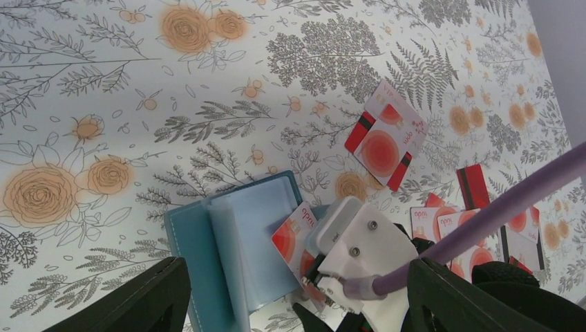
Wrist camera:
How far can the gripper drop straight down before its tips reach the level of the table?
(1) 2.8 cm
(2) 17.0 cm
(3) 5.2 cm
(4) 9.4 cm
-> (2)
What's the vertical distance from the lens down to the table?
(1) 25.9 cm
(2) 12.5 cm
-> (1)
